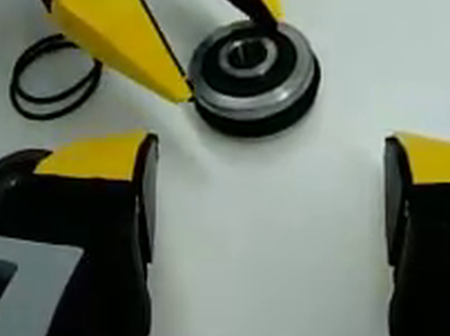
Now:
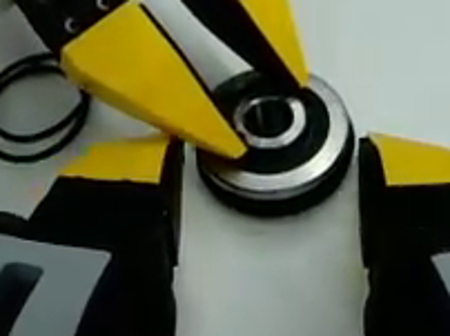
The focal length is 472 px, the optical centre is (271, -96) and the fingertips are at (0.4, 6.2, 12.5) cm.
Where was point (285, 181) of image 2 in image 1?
[259, 102]
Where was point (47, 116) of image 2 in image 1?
[66, 81]
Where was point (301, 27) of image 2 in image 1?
out of view
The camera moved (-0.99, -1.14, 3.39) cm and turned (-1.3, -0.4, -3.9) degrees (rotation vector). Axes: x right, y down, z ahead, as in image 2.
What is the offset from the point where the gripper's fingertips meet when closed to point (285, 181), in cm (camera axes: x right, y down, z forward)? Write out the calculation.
Same point in image 1: (259, 102)
Lens distortion: too large to triangulate
Depth by eye ≈ 9.9 cm
Right of the camera ≈ 0.3 cm
Down from the camera ≈ 6.7 cm
Offset = (right, down, depth) - fingertips = (0.3, 6.7, 9.9) - (0.4, 6.2, 12.5) = (-0.1, 0.5, -2.6) cm
Between the fingers? maybe
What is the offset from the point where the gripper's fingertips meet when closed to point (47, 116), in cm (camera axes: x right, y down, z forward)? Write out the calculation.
Same point in image 1: (66, 81)
Lens distortion: too large to triangulate
Depth by eye ≈ 13.9 cm
Right of the camera ≈ -7.8 cm
Down from the camera ≈ 7.4 cm
Offset = (right, down, depth) - fingertips = (-7.8, 7.4, 13.9) - (0.4, 6.2, 12.5) = (-8.2, 1.2, 1.4) cm
Between the fingers? no
